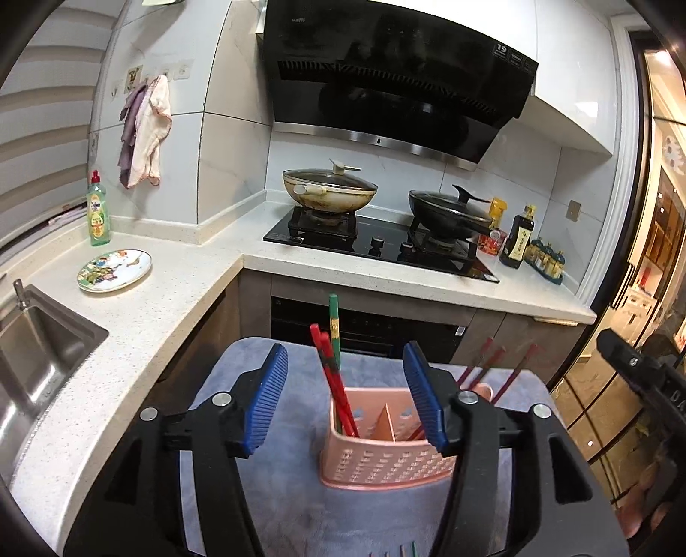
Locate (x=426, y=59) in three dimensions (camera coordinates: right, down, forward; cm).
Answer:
(25.4, -67.1, 57.3)

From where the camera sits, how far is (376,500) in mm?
243

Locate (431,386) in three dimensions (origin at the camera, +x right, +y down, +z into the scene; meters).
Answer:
(0.031, 0.038, 0.083)

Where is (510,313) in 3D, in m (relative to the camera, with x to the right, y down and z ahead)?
(0.527, 0.113, 0.708)

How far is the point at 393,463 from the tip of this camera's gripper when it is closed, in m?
0.185

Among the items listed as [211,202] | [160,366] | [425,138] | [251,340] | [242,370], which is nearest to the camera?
[160,366]

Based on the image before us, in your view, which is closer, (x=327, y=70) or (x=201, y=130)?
(x=201, y=130)

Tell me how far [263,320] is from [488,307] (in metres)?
0.668

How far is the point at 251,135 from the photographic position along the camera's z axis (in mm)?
813

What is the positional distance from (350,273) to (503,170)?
990 millimetres

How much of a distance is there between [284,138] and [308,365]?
3.245 feet

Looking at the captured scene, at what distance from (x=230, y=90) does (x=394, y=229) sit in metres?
0.784

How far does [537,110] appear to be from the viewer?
33.12 inches

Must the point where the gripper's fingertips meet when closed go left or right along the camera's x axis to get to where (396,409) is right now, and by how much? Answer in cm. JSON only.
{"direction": "right", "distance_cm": 5.9}

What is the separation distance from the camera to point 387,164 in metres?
1.071

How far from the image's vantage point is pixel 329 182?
0.739 metres

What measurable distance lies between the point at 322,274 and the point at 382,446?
0.498m

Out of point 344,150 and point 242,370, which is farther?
point 344,150

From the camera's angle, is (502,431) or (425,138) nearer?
(502,431)

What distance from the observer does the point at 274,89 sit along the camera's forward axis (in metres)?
0.795

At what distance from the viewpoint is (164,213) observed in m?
0.605

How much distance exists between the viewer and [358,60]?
616mm

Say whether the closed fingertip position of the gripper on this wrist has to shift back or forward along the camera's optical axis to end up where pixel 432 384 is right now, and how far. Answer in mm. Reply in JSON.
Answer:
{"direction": "back", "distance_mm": 46}

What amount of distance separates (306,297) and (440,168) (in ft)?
2.777

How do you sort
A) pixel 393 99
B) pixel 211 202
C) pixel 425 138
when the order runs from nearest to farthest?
pixel 211 202
pixel 393 99
pixel 425 138

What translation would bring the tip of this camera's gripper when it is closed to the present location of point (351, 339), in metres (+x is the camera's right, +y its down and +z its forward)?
(0.024, 0.146, 0.637)

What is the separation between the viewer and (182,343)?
392 millimetres
